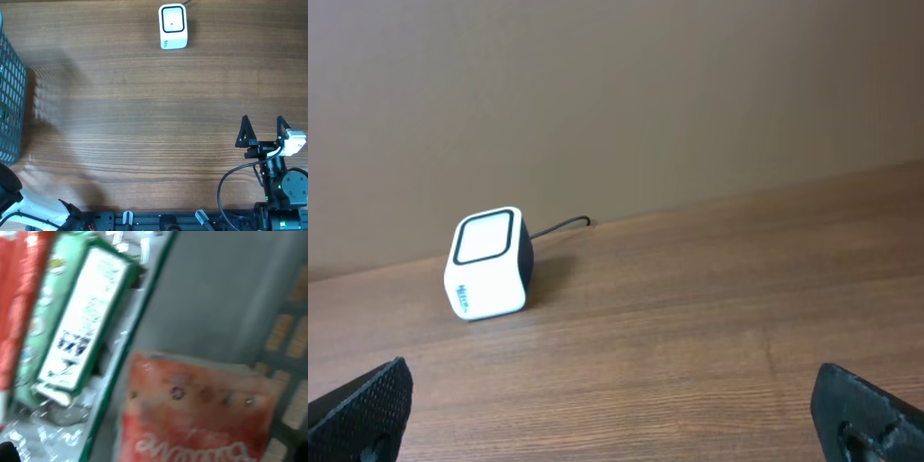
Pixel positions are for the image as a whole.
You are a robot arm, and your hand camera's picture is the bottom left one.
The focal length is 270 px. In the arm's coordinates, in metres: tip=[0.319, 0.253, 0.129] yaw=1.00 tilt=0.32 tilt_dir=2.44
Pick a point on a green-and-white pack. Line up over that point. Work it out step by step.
Green-and-white pack: pixel (80, 319)
Where the gripper would land: (156, 455)
Error right in the picture: about -0.042 m
Error up in the picture: about 0.048 m
Picture right, in the arm's axes = (cos(yaw), sin(yaw)) = (cos(1.00), sin(1.00)) = (0.540, 0.841)
Picture up, in the arm's axes = (-sin(yaw), cos(yaw)) = (-0.841, 0.540)
Move = error right * picture right + error up * picture up = -0.042 * (0.540, 0.841) + 0.048 * (-0.841, 0.540) = (-0.063, -0.009) m
Target = tip + move = (0.319, 0.253) + (-0.063, -0.009) = (0.256, 0.244) m
Distance to move = sqrt((-0.063)^2 + (-0.009)^2) = 0.064 m
Already lined up (within 0.02 m)? 0.064 >= 0.02, so no
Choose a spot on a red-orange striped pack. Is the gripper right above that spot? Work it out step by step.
Red-orange striped pack: pixel (2, 310)
Where the gripper would land: (156, 455)
Error right in the picture: about -0.083 m
Error up in the picture: about 0.052 m
Picture right, in the arm's axes = (cos(yaw), sin(yaw)) = (cos(1.00), sin(1.00)) = (0.540, 0.841)
Picture up, in the arm's axes = (-sin(yaw), cos(yaw)) = (-0.841, 0.540)
Move = error right * picture right + error up * picture up = -0.083 * (0.540, 0.841) + 0.052 * (-0.841, 0.540) = (-0.089, -0.042) m
Target = tip + move = (0.319, 0.253) + (-0.089, -0.042) = (0.230, 0.211) m
Distance to move = sqrt((-0.089)^2 + (-0.042)^2) = 0.098 m
Lined up (within 0.02 m)? 0.098 >= 0.02, so no
